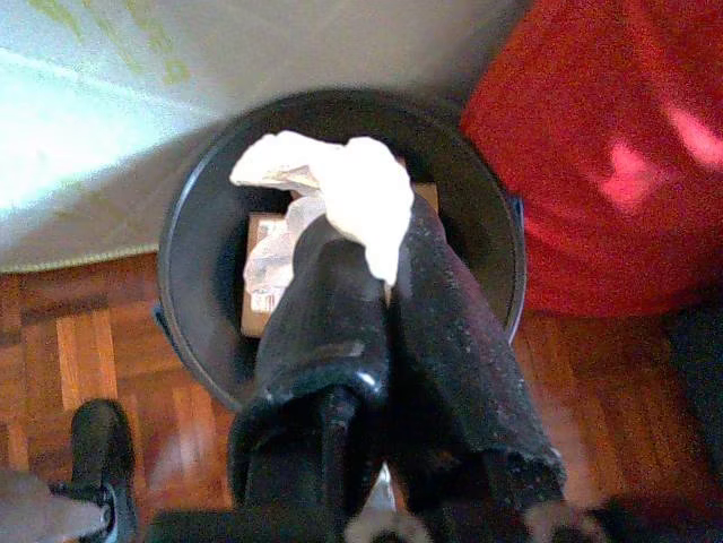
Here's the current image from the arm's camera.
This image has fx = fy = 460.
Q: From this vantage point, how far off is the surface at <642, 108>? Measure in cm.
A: The range from the camera to the surface at <642, 108> is 24.8 cm.
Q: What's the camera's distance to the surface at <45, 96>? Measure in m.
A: From the viewpoint of this photo, the surface at <45, 96> is 0.322 m away.
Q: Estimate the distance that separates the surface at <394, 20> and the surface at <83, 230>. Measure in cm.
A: The segment joining the surface at <394, 20> and the surface at <83, 230> has a length of 44.2 cm.
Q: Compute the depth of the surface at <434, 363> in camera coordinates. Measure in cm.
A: The estimated depth of the surface at <434, 363> from the camera is 5.5 cm.
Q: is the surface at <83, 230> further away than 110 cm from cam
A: No.
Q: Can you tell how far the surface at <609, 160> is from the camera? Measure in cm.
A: The estimated depth of the surface at <609, 160> from the camera is 29.2 cm.
